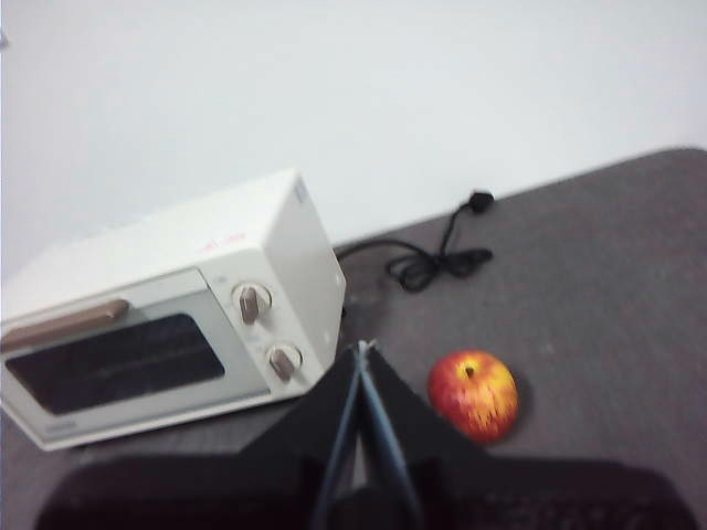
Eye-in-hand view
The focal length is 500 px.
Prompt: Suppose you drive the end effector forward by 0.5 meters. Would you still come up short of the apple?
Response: no

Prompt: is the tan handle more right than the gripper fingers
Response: no

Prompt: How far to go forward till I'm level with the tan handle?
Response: ~0.284 meters

